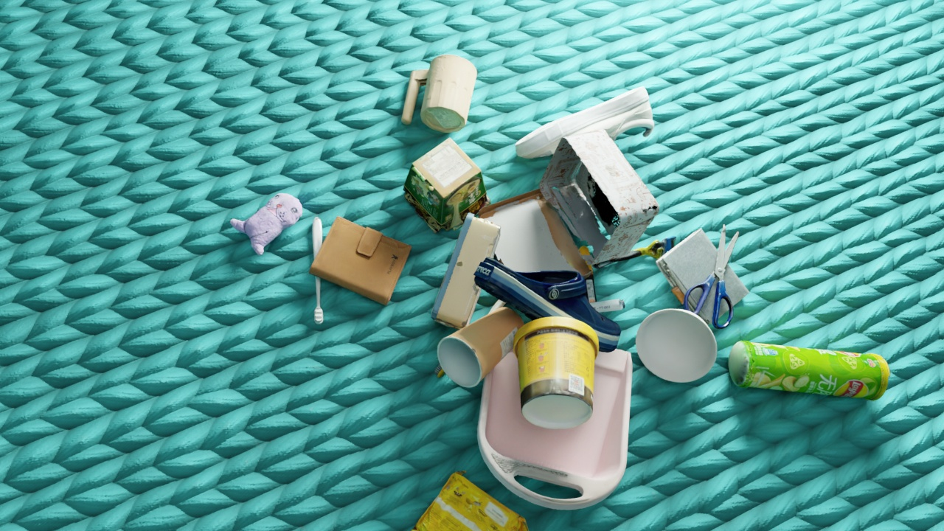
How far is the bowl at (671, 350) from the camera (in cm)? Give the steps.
Edges: (635, 345), (717, 345)
True span across the view ~ 12.4 cm
Span in the image = 717 - 635 = 82 px
Focal length ~ 680 px
Depth = focal length * true span / span in the image = 680 * 12.4 / 82 = 102.8 cm
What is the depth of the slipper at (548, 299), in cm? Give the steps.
Edges: (477, 266), (620, 333)
True span across the view ~ 22.8 cm
Span in the image = sqrt((620 - 477)**2 + (333 - 266)**2) = 158 px
Depth = focal length * true span / span in the image = 680 * 22.8 / 158 = 98.1 cm
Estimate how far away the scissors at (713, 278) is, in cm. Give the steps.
Edges: (738, 233), (692, 314)
True span across the view ~ 14.7 cm
Span in the image = sqrt((738 - 692)**2 + (314 - 233)**2) = 93 px
Depth = focal length * true span / span in the image = 680 * 14.7 / 93 = 107.5 cm
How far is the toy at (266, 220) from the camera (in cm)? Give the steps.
Edges: (251, 244), (299, 201)
True span across the view ~ 10.4 cm
Span in the image = sqrt((299 - 251)**2 + (244 - 201)**2) = 64 px
Depth = focal length * true span / span in the image = 680 * 10.4 / 64 = 110.5 cm
